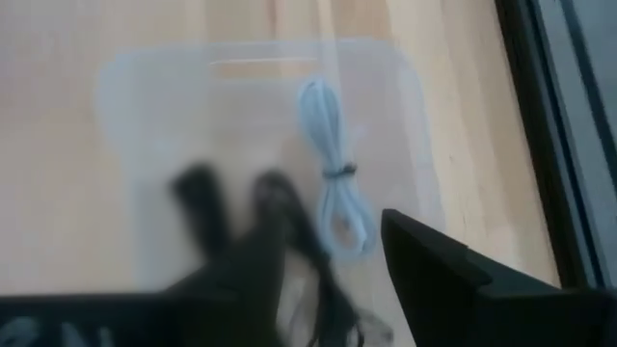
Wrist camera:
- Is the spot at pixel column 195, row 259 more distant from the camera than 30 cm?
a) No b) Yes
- a) No
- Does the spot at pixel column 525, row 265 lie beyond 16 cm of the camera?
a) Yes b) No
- a) Yes
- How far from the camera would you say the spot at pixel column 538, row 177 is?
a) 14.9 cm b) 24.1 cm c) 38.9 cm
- b) 24.1 cm
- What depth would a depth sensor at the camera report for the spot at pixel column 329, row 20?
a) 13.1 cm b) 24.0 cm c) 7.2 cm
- b) 24.0 cm
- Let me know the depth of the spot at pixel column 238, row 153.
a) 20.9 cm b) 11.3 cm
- a) 20.9 cm
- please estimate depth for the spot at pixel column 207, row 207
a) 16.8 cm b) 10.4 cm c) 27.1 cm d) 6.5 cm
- a) 16.8 cm
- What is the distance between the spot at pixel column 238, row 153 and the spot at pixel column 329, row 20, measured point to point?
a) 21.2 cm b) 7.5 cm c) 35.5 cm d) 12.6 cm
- d) 12.6 cm
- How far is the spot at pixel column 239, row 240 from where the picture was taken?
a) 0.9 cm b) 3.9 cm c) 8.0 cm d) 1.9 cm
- c) 8.0 cm
